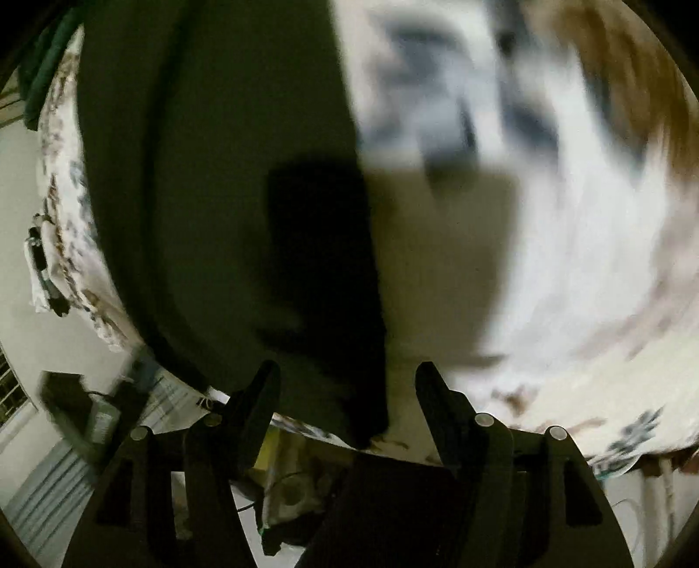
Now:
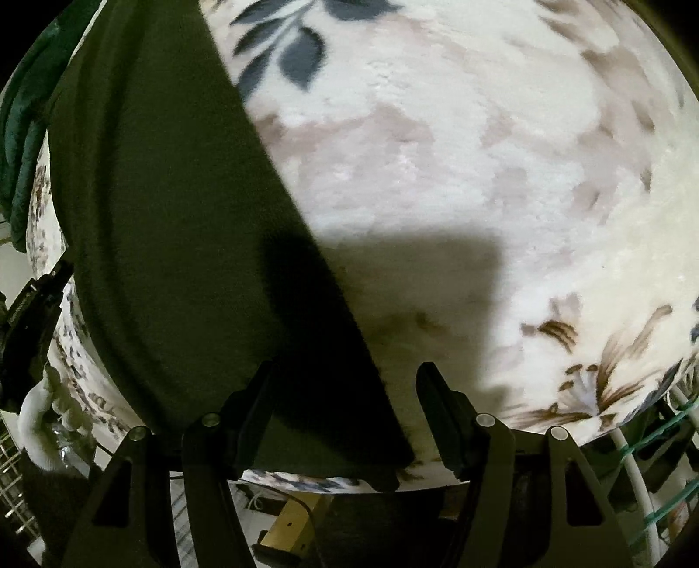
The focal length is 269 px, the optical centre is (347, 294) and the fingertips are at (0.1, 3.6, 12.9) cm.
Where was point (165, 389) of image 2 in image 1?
[180, 342]
